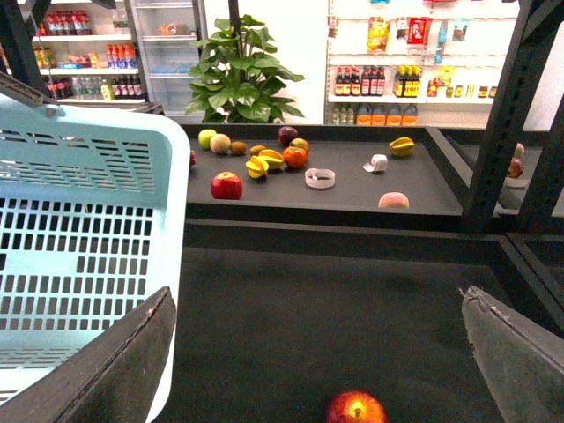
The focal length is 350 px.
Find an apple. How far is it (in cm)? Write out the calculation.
Location: (226, 182)
Edge pixels: (211, 185), (241, 185)
Size in the image = 241 − 211 = 30 px
Physical size ≈ 9.1 cm
Distance = focal length × physical size / size in the image = 350 × 9.1 / 30 = 106.2 cm
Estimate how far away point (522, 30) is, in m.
0.579
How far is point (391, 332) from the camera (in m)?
0.618
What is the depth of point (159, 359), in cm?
8.9
